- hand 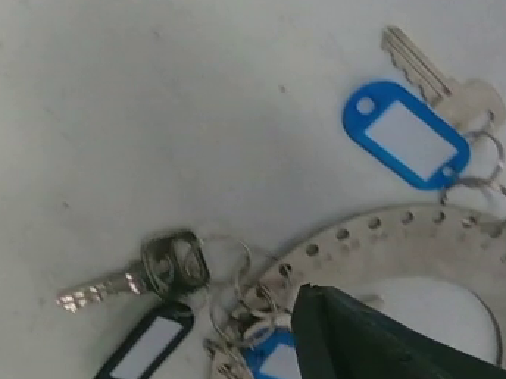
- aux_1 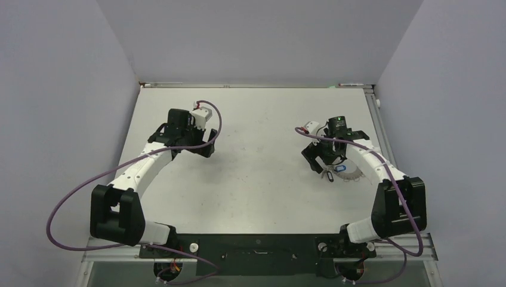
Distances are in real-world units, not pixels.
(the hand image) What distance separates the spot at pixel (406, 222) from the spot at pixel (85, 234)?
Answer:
0.11 meters
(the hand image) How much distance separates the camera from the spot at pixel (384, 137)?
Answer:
0.22 meters
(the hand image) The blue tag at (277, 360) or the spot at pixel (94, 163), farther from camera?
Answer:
The blue tag at (277, 360)
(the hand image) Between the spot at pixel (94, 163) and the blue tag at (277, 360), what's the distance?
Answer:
0.10 meters
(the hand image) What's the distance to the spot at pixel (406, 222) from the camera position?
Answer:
0.24 meters
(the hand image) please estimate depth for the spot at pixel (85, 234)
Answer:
0.21 meters
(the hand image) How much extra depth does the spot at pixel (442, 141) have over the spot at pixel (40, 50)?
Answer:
0.04 meters
